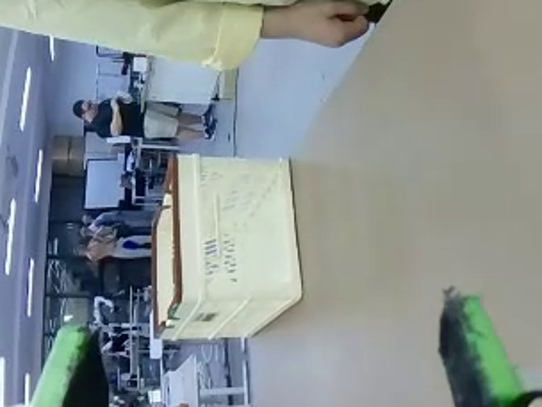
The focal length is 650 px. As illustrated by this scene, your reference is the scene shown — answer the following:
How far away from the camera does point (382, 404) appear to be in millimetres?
741

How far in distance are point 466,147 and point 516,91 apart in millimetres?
90

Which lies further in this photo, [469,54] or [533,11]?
[469,54]

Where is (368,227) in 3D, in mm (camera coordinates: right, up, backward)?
(121, -31, -794)

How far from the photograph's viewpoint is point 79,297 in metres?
5.070

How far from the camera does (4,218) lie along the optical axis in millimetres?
4996

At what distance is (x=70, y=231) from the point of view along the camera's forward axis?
16.937ft

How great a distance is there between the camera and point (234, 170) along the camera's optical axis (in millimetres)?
1071

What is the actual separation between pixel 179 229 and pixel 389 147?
1.321 feet

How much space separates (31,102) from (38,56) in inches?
16.88

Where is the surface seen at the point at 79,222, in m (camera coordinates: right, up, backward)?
(-1.594, -0.172, -5.204)

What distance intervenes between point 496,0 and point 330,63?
2725 mm

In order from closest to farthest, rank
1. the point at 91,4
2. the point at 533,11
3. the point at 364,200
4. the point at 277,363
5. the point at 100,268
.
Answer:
the point at 533,11
the point at 91,4
the point at 364,200
the point at 277,363
the point at 100,268

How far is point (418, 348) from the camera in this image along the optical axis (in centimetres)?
66.4

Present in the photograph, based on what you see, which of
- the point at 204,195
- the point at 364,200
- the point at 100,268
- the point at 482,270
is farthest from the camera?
the point at 100,268

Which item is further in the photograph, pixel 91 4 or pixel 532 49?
pixel 91 4

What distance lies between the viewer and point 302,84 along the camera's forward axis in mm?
3661

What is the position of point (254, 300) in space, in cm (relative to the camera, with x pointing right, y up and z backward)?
(-2.7, -15.7, -103.0)

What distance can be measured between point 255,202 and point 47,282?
435.4cm

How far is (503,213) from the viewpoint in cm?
52.5

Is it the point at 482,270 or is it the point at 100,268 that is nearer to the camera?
the point at 482,270

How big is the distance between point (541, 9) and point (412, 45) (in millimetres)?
223

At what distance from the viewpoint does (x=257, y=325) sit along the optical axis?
4.013 feet
